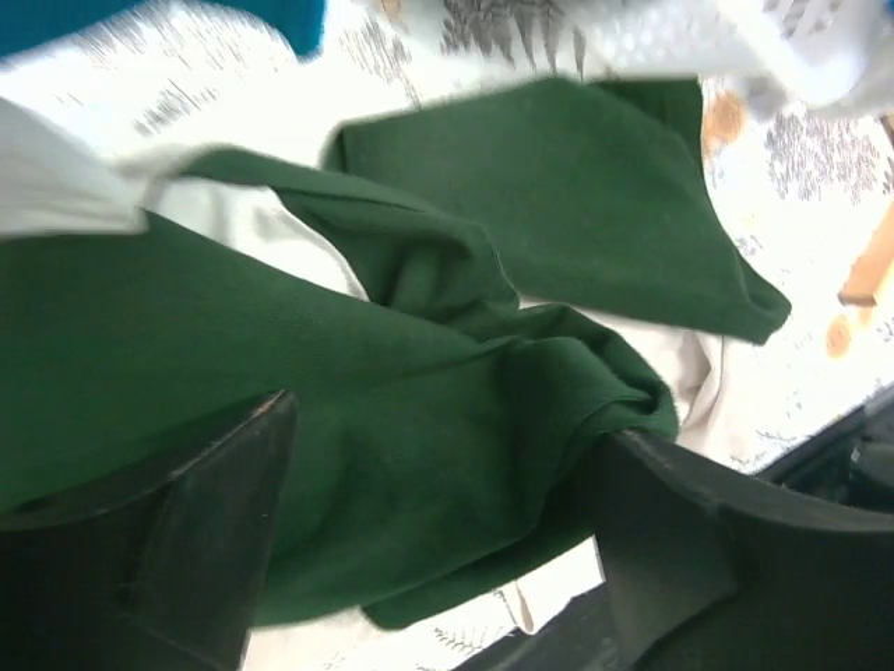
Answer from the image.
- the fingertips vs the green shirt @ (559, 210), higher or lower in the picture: lower
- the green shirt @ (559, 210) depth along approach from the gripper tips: 4 inches
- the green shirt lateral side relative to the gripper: right
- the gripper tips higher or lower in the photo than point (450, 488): higher
